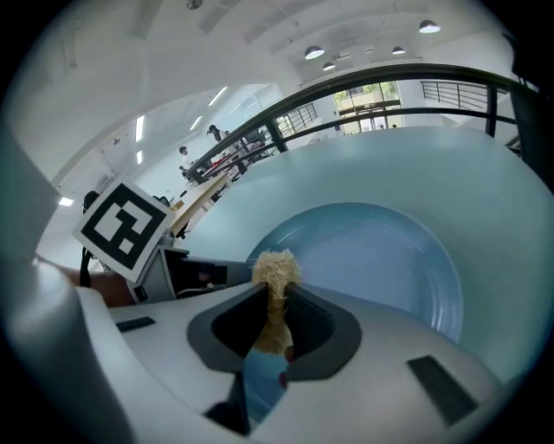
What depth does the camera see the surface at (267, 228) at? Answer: 27.5 centimetres
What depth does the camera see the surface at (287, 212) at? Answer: 28.3 centimetres
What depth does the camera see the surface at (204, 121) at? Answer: 474.4 centimetres
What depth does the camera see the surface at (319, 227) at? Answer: 19.7 centimetres
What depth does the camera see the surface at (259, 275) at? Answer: 10.9 centimetres
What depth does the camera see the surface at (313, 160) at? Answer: 41.9 centimetres
